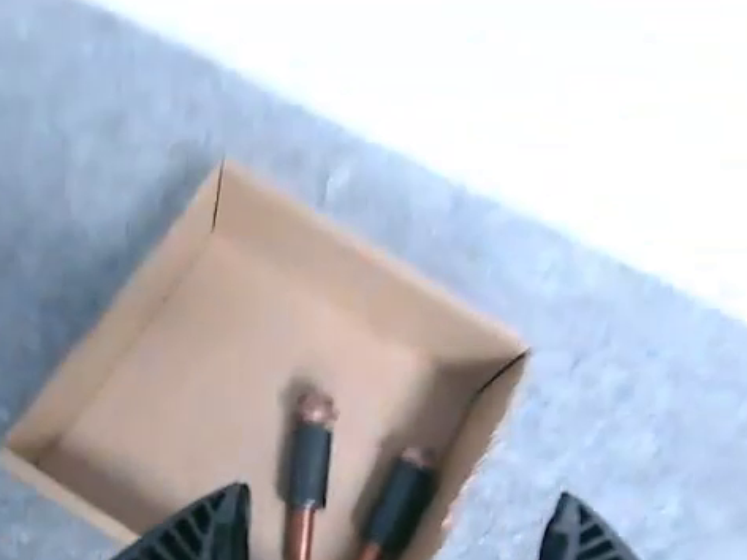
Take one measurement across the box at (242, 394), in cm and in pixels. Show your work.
Physical span ≈ 15.2 cm
Edge pixels: (107, 311), (448, 521)
Apparent span = √((448 − 107)² + (521 − 311)²) = 400 px
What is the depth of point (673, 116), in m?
0.301
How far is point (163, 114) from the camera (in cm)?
36.4
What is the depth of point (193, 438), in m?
0.308
